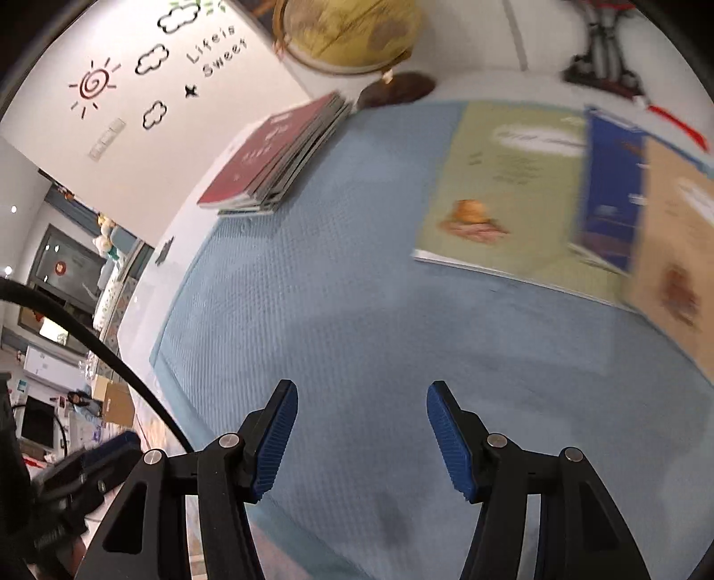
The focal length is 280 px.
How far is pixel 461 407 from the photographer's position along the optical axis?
140mm

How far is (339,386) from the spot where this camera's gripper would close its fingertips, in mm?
55

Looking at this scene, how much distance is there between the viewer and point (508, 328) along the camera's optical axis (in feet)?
0.468

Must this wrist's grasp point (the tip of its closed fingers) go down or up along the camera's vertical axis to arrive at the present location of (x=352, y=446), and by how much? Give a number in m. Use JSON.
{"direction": "down", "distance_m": 0.047}

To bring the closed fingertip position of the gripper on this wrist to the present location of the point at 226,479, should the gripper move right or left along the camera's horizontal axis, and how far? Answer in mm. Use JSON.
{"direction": "left", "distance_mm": 37}

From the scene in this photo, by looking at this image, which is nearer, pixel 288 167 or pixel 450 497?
pixel 450 497

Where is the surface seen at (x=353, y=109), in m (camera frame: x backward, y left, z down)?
(-0.340, 0.008, -0.319)

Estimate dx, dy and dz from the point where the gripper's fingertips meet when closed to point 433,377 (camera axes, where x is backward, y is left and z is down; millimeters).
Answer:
(-25, -42, 0)

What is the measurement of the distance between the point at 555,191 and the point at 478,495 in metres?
0.203

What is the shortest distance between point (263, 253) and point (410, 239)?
0.164m

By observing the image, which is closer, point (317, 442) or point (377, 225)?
point (317, 442)

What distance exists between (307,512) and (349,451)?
59 mm

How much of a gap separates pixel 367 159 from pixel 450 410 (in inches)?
10.45

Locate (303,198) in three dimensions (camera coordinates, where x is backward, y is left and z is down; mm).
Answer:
(-285, 62, -130)

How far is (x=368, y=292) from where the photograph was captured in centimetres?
19.7

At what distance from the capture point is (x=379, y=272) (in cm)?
19.9

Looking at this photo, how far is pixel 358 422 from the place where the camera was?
0.165 m

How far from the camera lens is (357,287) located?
204 millimetres

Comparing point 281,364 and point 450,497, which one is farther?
point 281,364

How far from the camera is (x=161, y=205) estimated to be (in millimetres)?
1119

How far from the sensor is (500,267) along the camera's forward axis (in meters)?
0.156

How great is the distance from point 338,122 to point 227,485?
1.353 feet

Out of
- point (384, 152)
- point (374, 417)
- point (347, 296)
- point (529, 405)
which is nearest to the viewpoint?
point (529, 405)

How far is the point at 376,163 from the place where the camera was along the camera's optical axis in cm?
25.2

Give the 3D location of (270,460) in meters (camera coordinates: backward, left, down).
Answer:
(-0.080, 0.029, 0.049)

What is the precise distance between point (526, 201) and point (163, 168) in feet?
5.266

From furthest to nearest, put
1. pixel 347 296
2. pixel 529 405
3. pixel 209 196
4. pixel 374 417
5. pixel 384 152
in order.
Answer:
pixel 209 196
pixel 384 152
pixel 347 296
pixel 374 417
pixel 529 405
